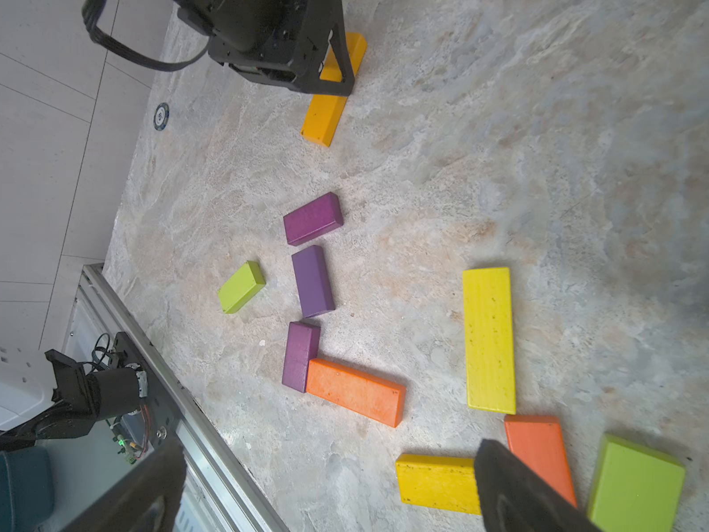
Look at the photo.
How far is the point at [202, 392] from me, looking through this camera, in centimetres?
~37.0 centimetres

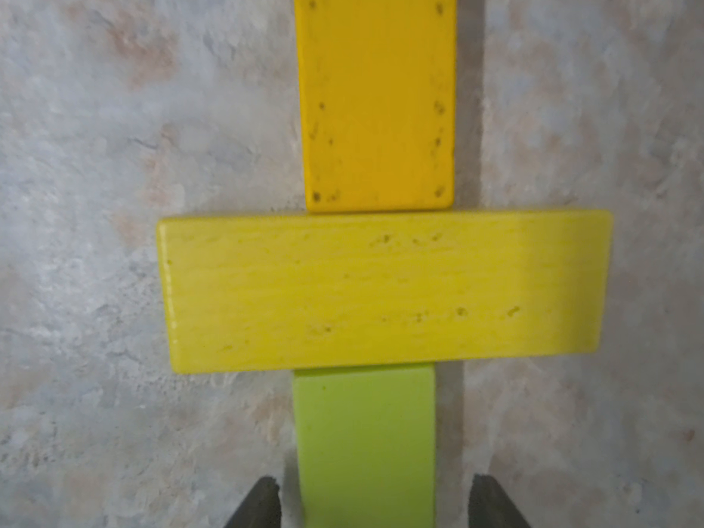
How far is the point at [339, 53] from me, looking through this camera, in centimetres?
~7.6 centimetres

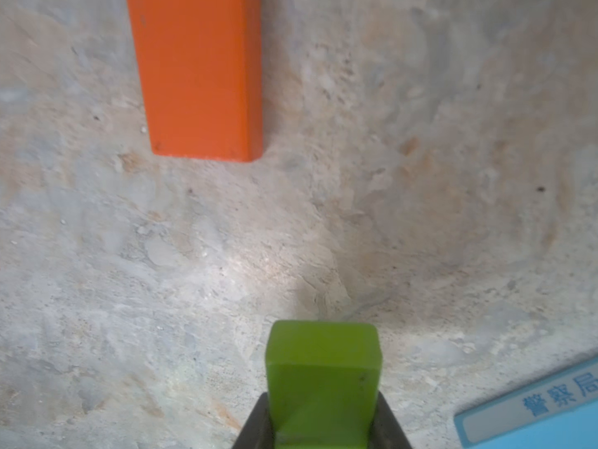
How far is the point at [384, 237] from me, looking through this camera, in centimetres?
~9.7 centimetres

